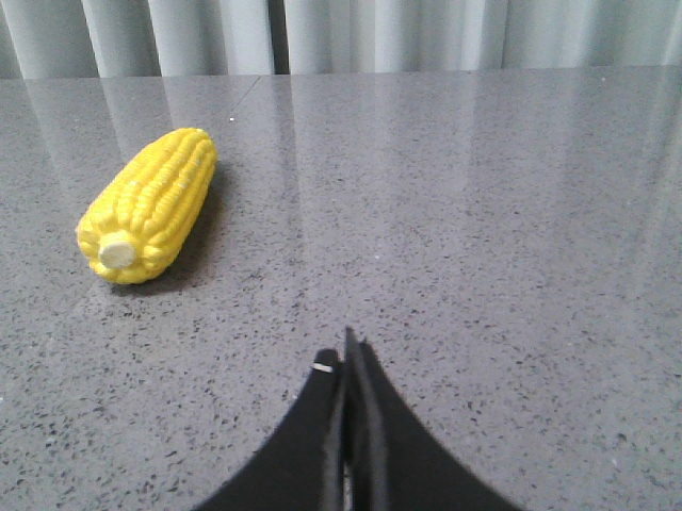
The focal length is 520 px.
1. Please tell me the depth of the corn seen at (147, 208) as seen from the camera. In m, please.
0.257 m from the camera.
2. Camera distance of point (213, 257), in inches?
The camera is 11.8 in from point (213, 257).
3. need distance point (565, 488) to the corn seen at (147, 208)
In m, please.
The distance is about 0.210 m.
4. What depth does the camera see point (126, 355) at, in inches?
It's about 9.0 in away.
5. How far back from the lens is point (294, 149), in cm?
Looks like 45.3 cm.
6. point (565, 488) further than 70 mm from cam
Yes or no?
Yes
